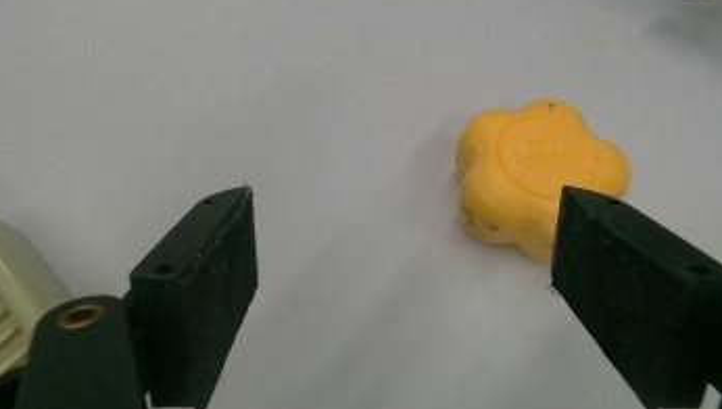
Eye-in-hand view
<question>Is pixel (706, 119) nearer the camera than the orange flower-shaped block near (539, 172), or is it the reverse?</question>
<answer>the orange flower-shaped block near (539, 172)</answer>
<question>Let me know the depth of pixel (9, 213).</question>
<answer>approximately 0.197 meters</answer>
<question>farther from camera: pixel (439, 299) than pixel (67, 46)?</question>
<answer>no</answer>
